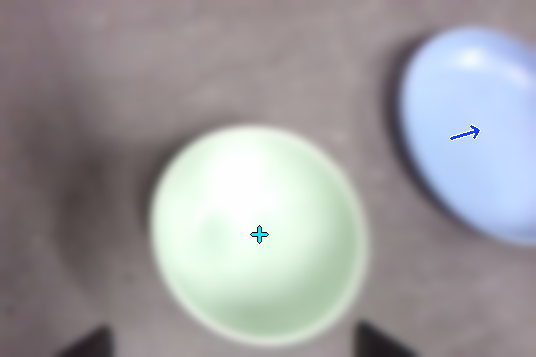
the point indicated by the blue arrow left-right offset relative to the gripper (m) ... 0.218 to the right
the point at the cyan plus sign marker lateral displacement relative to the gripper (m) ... 0.016 to the right
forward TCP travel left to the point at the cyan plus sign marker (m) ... 0.189
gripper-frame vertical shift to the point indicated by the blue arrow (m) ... 0.018 up
